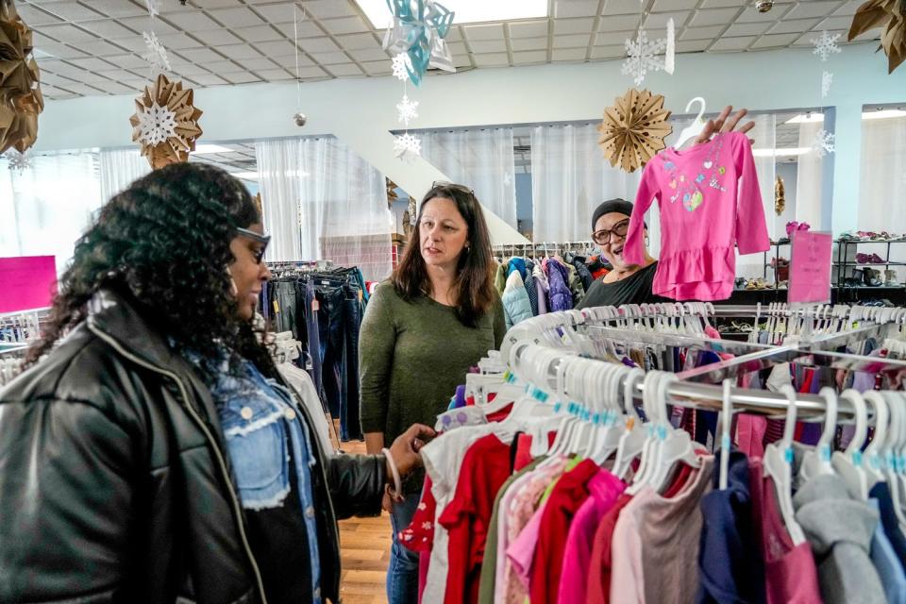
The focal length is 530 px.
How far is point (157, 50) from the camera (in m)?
3.15
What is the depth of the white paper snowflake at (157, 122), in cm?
317.0
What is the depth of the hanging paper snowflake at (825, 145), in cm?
515.6
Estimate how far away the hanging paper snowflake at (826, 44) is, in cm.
490.2
